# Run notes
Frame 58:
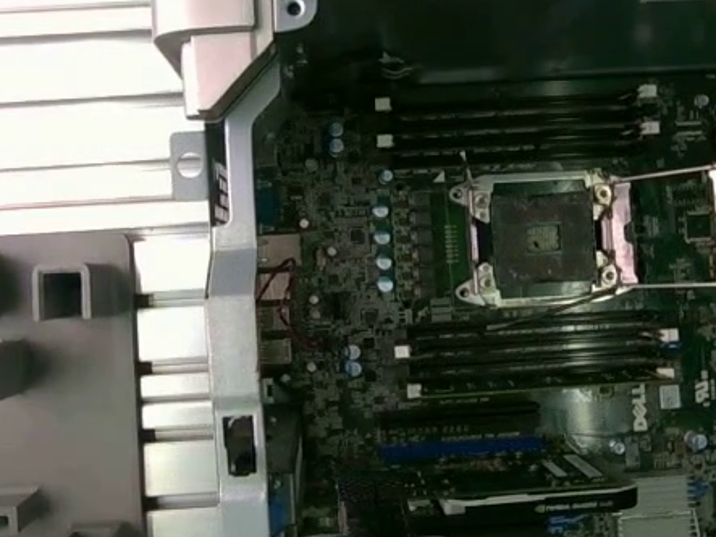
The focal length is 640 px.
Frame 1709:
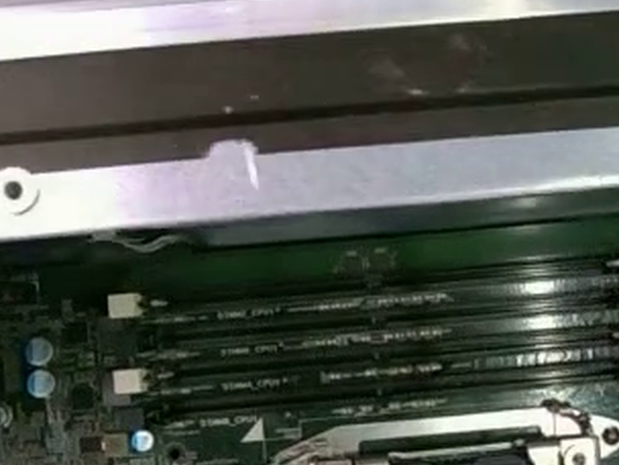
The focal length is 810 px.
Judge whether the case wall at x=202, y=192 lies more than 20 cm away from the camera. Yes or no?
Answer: No
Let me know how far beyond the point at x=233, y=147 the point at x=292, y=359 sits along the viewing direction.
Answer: Approximately 14.5 cm
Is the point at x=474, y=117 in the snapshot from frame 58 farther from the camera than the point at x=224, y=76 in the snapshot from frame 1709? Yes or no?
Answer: Yes
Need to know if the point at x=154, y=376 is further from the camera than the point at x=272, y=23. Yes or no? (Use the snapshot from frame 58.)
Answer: Yes
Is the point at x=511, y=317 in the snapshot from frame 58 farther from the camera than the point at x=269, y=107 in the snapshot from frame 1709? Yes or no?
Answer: Yes
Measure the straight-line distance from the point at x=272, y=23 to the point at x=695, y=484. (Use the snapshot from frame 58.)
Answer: Approximately 34.0 cm
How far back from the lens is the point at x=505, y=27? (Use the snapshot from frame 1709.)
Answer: Approximately 8.7 cm
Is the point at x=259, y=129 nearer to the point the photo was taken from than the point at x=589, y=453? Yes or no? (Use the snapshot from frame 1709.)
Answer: Yes
